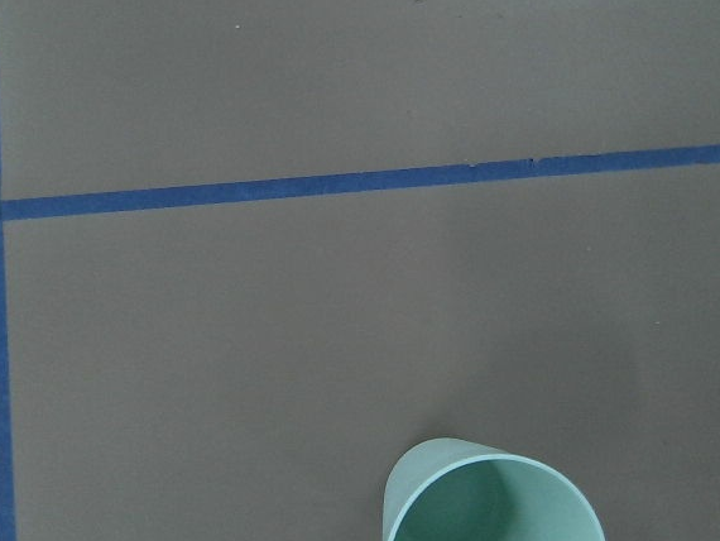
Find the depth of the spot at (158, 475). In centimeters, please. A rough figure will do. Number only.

27

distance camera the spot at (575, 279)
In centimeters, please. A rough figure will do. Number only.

29

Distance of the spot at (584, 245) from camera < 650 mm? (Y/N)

Y

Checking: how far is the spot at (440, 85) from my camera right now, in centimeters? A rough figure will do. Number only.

30

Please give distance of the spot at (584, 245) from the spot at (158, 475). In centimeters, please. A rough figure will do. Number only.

23

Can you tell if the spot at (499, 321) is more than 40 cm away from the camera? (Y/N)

N

